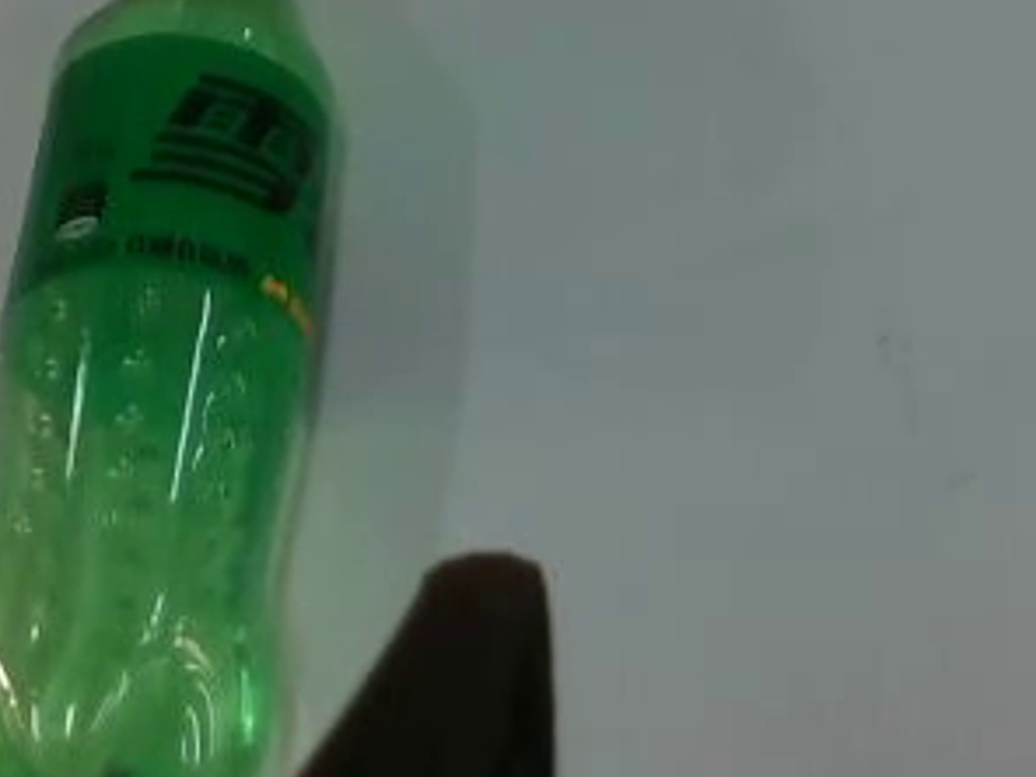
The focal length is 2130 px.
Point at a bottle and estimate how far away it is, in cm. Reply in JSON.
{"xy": [99, 659], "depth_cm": 37.9}
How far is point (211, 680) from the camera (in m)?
0.390
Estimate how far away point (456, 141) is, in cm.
50.9
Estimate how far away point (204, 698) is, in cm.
38.8
